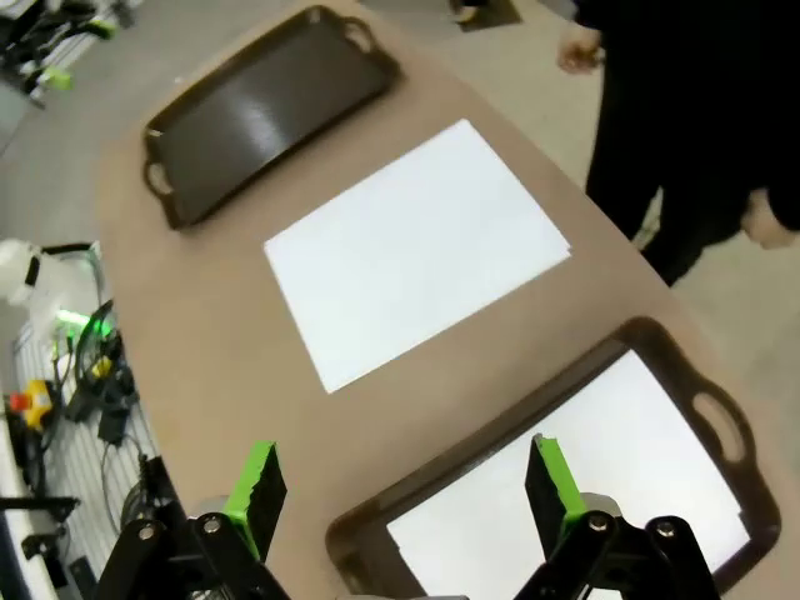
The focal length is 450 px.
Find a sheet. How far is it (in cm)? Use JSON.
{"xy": [415, 248], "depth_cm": 49.5}
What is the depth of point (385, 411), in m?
0.451
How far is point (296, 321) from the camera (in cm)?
50.4
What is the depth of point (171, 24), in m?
2.506
